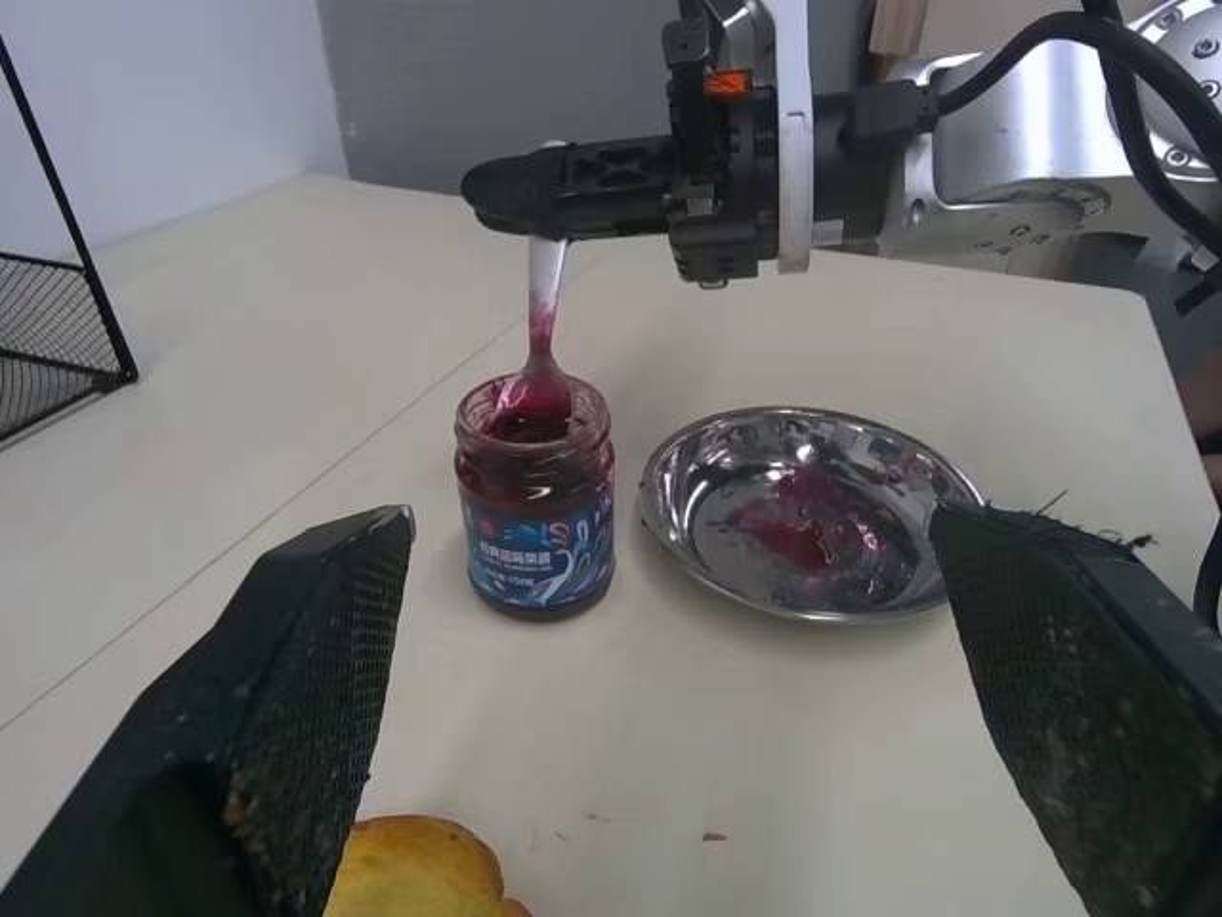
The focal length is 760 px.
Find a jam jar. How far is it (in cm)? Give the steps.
Location: (535, 501)
Edges: (461, 499), (611, 499)
Apparent size = 611 - 461 = 150 px
Actual size ≈ 5.2 cm
Distance = focal length * actual size / apparent size = 760 * 5.2 / 150 = 26.3 cm
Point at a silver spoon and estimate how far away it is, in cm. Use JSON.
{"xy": [545, 304], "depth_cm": 26.2}
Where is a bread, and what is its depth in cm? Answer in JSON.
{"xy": [411, 872], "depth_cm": 18.4}
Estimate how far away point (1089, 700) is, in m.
0.069
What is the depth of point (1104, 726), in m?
0.067
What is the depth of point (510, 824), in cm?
21.6
